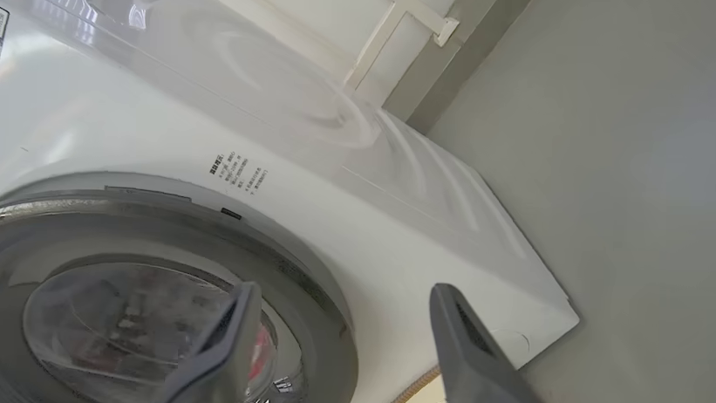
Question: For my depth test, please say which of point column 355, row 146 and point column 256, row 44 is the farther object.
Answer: point column 256, row 44

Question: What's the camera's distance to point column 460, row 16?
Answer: about 130 centimeters

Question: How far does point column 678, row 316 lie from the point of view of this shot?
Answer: about 48 centimeters

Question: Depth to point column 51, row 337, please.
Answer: about 49 centimeters

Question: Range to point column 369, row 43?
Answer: about 131 centimeters

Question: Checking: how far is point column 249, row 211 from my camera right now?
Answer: about 42 centimeters

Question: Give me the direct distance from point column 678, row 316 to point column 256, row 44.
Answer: about 66 centimeters

